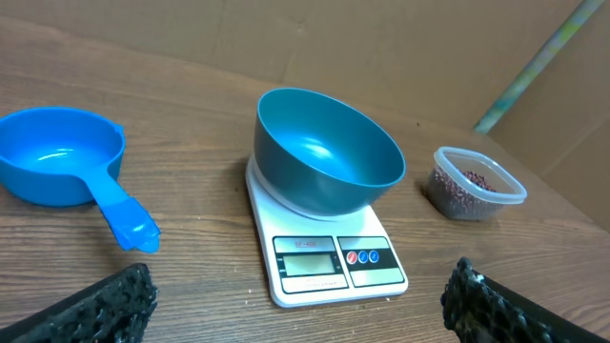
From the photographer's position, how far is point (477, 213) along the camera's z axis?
19.05 inches

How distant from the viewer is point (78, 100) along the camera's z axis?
1.196 ft

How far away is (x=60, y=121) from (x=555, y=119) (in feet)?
3.553

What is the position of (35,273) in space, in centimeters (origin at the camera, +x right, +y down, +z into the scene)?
(-18.6, 7.0, 21.1)

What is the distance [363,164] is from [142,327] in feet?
1.071

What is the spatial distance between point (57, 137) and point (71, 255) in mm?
119

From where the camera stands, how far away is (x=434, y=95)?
83.0 cm

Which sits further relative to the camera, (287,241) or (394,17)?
(394,17)

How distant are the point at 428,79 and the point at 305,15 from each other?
379 millimetres

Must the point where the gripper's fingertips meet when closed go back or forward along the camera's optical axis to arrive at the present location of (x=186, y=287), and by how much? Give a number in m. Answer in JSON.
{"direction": "forward", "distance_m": 0.151}

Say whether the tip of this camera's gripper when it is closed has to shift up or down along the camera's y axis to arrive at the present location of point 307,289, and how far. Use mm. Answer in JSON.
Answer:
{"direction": "down", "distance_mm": 69}

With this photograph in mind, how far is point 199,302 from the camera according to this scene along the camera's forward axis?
241 millimetres

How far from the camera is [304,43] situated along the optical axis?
2.028 ft

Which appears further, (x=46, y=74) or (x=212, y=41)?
(x=212, y=41)

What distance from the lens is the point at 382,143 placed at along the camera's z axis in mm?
374

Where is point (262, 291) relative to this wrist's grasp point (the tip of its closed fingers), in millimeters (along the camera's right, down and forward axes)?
(-37, 70, 175)

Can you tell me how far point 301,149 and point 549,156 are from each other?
0.834 metres

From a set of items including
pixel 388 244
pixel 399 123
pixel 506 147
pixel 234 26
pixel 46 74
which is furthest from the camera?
pixel 506 147

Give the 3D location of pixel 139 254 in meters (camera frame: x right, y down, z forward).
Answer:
(-0.136, 0.067, 0.251)

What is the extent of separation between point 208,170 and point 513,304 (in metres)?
0.333

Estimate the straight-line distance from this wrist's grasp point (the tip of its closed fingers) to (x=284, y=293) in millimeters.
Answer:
178

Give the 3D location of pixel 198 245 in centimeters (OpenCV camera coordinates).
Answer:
(-9.7, 6.6, 27.9)

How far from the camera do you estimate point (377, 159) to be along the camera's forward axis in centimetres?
37.5

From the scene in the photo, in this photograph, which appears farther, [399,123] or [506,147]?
[506,147]

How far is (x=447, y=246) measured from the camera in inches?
16.95

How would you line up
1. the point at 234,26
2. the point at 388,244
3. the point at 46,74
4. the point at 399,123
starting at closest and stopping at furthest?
1. the point at 388,244
2. the point at 46,74
3. the point at 234,26
4. the point at 399,123

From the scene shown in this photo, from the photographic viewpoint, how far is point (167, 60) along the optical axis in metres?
0.529
